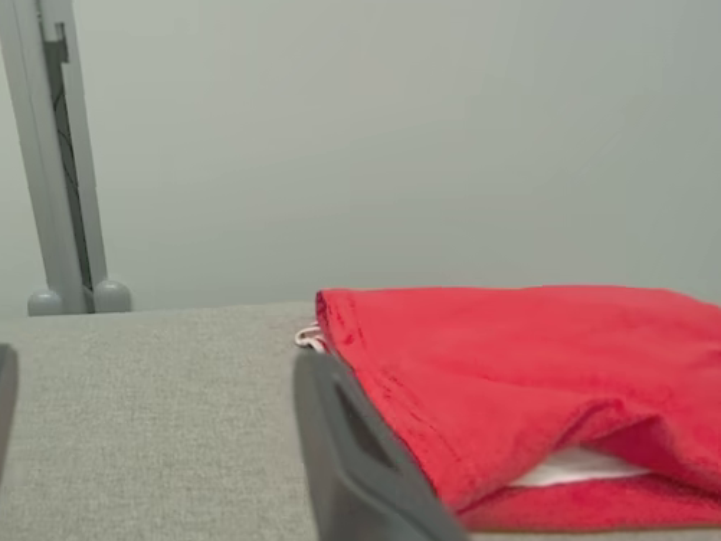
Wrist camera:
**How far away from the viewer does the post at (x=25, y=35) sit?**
~0.588m

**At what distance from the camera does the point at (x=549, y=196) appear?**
~0.756m

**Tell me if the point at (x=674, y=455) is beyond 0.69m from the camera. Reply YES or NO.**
NO

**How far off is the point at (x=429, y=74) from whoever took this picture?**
~0.682m

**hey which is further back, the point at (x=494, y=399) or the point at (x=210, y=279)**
the point at (x=210, y=279)

